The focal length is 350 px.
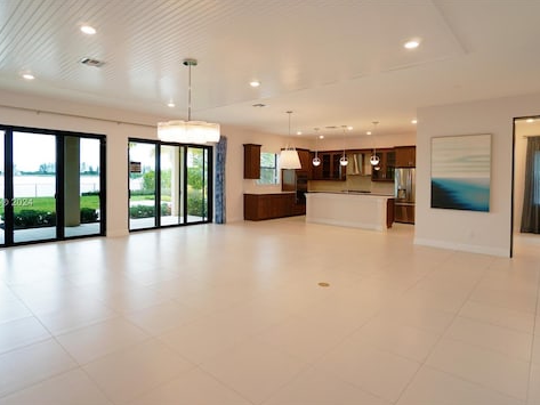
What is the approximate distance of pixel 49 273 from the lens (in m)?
4.63

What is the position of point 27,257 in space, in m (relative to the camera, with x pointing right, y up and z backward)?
(-3.96, -0.89, -5.49)

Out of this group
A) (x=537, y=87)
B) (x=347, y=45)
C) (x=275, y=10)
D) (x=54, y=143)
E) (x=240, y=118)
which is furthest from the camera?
(x=240, y=118)

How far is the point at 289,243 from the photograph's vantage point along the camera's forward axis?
23.5 feet

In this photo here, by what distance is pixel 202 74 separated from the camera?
4.93 metres

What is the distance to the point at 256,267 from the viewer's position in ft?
17.1

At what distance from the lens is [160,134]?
4.99m

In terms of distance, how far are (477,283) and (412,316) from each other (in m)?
1.76

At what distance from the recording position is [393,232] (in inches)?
356

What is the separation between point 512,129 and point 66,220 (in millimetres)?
8679

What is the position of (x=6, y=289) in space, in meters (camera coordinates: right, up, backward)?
(-3.12, -1.02, -3.95)

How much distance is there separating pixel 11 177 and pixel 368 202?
26.5 feet

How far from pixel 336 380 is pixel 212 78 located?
4.27m

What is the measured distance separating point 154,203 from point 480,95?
718 cm

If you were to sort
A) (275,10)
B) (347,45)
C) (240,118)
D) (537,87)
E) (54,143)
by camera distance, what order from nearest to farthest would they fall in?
(275,10) → (347,45) → (537,87) → (54,143) → (240,118)

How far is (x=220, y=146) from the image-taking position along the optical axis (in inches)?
382

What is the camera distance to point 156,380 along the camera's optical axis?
228cm

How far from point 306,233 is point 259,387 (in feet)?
21.1

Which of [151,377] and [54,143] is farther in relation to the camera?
[54,143]

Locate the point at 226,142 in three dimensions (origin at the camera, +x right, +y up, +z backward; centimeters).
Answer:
(-125, 173, -989)

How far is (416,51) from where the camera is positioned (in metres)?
4.05

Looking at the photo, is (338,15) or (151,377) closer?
(151,377)

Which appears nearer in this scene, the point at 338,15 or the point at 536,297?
the point at 338,15
